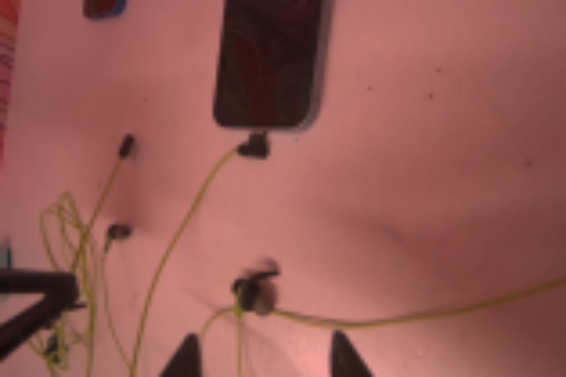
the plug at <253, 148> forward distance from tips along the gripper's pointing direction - 10.2cm
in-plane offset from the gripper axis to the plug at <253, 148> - Left 1.0cm, up 2.3cm
